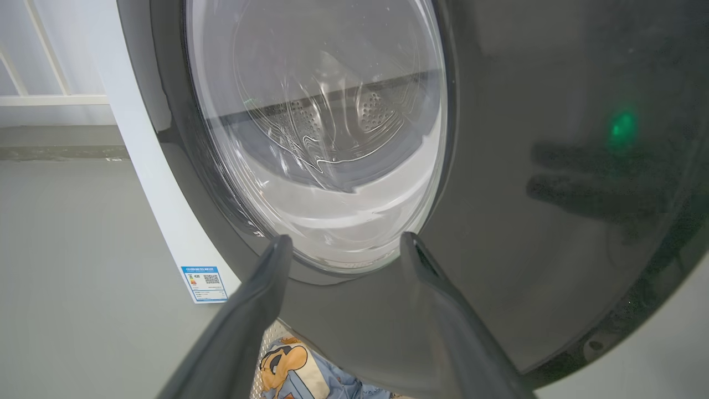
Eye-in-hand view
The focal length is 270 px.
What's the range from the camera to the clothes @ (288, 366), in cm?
About 43.7 cm
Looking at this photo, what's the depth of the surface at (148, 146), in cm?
About 36.6 cm
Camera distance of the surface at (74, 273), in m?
About 0.622 m
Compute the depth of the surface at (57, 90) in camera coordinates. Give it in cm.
About 103.8 cm
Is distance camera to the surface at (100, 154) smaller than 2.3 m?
Yes
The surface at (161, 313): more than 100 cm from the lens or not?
No
